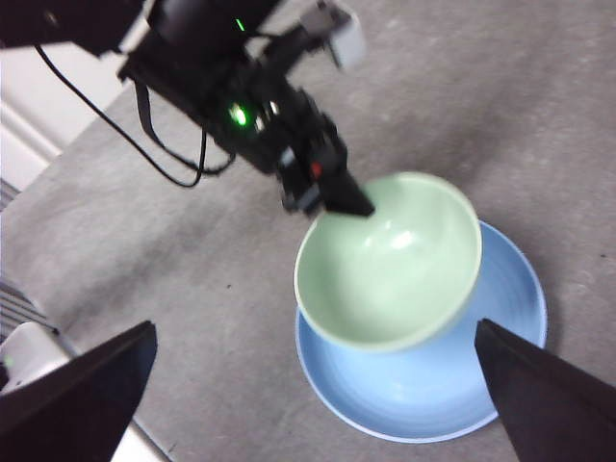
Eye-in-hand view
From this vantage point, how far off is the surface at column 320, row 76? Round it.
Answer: 60 centimeters
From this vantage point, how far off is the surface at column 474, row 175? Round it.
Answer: 43 centimeters
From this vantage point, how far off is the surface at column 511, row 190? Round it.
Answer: 41 centimeters
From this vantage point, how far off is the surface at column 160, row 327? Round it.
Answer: 47 centimeters
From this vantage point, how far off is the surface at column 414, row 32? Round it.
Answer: 58 centimeters
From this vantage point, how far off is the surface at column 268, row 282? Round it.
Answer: 45 centimeters
